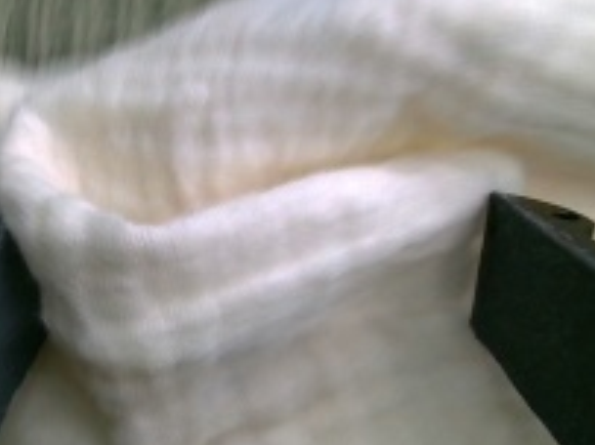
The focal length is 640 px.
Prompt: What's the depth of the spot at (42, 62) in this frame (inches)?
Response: 5.4 in.

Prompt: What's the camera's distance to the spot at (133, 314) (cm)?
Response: 10.0 cm.

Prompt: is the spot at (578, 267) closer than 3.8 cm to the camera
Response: Nope.

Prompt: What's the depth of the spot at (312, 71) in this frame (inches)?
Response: 4.8 in.

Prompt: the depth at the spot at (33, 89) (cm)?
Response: 12.2 cm.

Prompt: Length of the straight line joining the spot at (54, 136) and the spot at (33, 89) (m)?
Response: 0.014 m.

